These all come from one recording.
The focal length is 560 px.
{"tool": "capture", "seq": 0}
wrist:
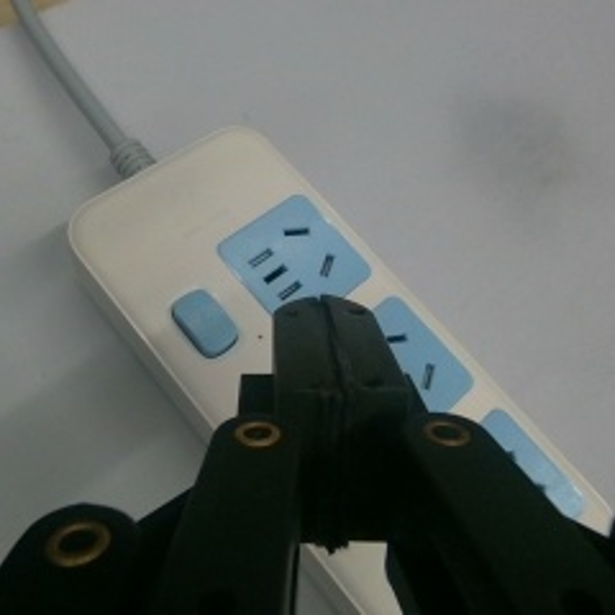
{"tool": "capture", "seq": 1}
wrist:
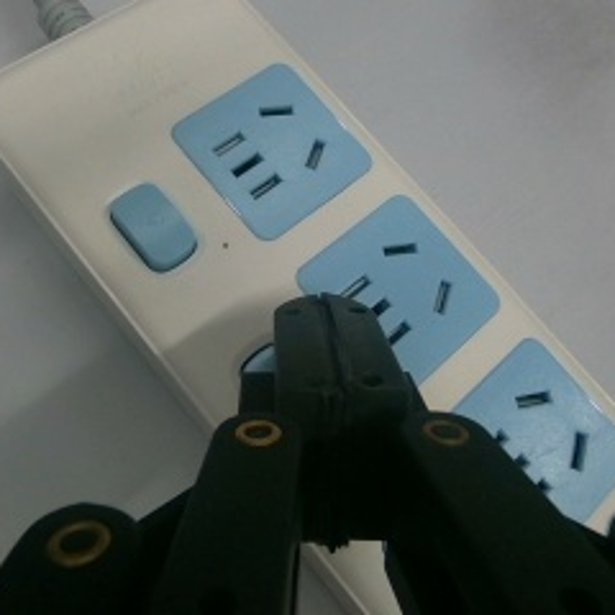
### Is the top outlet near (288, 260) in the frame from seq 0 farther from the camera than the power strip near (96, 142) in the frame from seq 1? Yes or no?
yes

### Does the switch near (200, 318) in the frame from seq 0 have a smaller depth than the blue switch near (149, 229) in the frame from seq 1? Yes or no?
no

